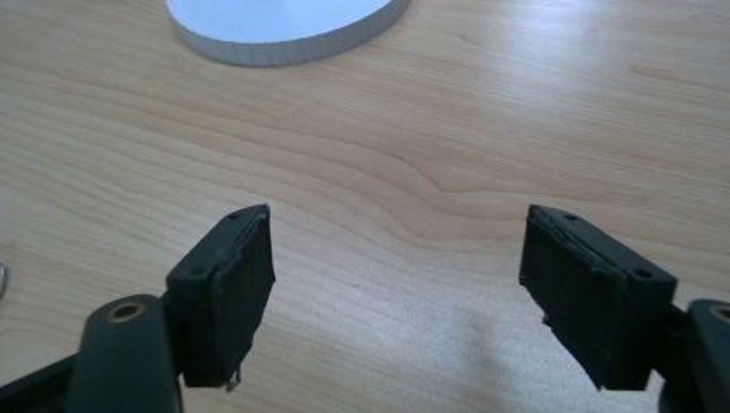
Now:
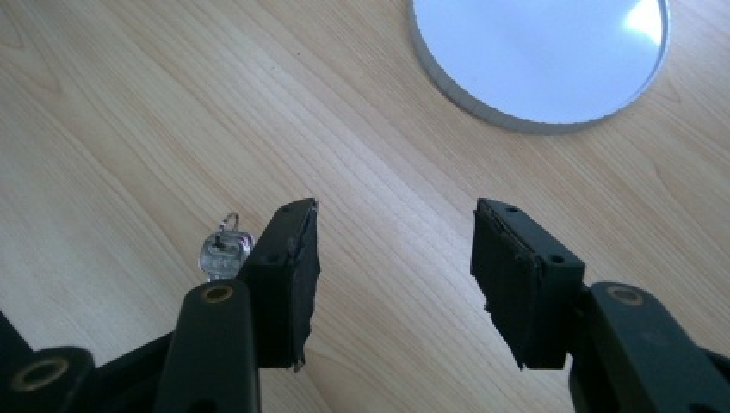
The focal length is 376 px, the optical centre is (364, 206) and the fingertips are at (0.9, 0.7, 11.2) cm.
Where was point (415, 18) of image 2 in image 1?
[175, 19]
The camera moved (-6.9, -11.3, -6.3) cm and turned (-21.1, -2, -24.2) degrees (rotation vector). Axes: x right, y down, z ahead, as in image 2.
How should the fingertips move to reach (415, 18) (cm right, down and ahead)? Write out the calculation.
In image 1: (175, 19)
Lens distortion: small
Corrected for the turn = (175, 19) rotated by (21.1, 2, 24.2) degrees = (285, -289)
Shift in y = -289 - 18 = -307 px
Pixels from centre = -289 - 206 = -495 px
Depth = (focal length · move down - pixels from centre · move ahead) / shift = (376 · (-11.3) - (-495) · (-6.3)) / (-307) = (-4248.8 - 3118.5) / (-307) = -7367.3 / (-307) = 24.0 cm
Right of the camera = (x - centre x) · depth / focal length = (415 - 364) · 24.0 / 376 = 3.3 cm
Down from the camera = (y - centre y) · depth / focal length = (18 - 206) · 24.0 / 376 = -12.0 cm
From the fingertips = (right, down, depth) - fingertips = (3.3, -12.0, 24.0) - (0.9, 0.7, 11.2) = (2.4, -12.7, 12.8) cm
Between the fingers? no
